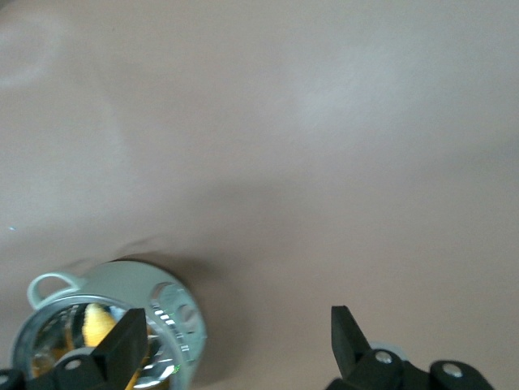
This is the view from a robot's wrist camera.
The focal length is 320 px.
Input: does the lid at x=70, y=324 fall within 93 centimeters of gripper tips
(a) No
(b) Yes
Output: (b) Yes
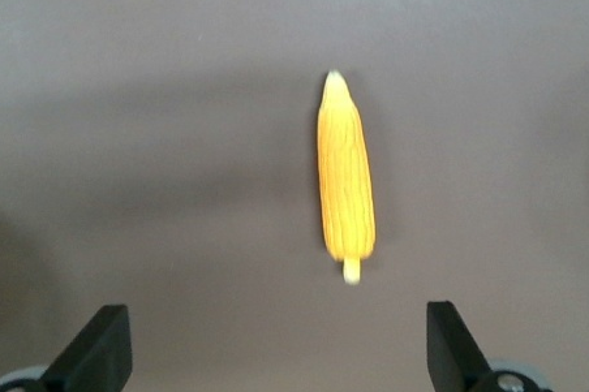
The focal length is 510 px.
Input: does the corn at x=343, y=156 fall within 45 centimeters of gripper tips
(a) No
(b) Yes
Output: (b) Yes
